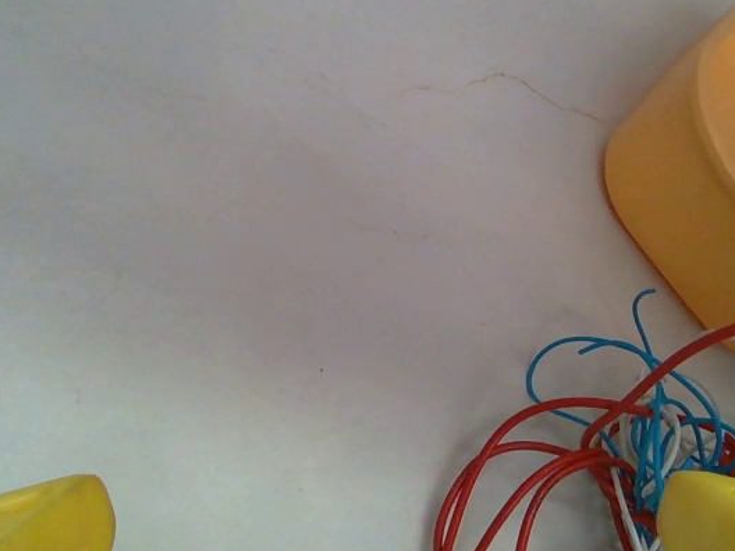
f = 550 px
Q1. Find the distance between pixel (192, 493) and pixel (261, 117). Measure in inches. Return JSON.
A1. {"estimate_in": 5.2}

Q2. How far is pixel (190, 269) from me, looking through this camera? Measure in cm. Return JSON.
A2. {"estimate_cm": 17.8}

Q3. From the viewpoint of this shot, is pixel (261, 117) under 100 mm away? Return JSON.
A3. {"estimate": false}

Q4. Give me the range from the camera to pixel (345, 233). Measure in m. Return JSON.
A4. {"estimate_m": 0.205}

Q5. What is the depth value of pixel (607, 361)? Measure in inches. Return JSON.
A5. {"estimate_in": 9.4}

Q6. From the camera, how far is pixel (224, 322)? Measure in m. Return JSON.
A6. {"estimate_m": 0.177}

